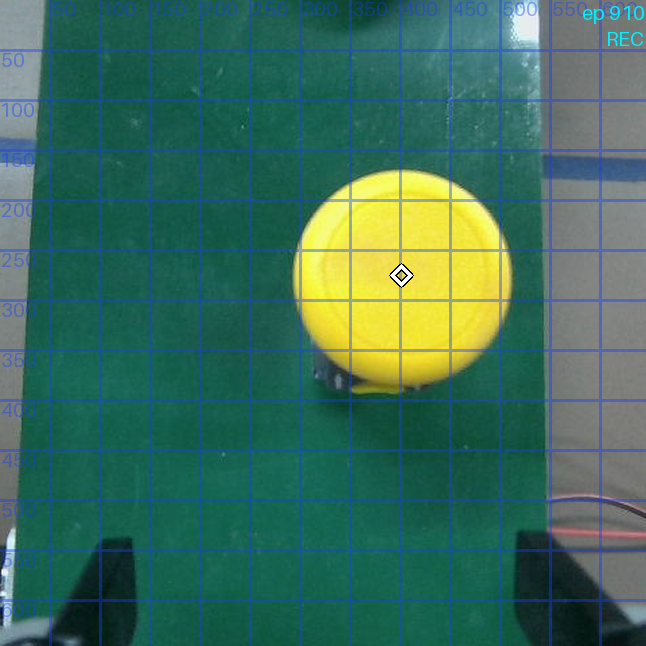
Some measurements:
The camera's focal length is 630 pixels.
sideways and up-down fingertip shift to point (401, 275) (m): 0.01 right and 0.07 up
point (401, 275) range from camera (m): 0.13
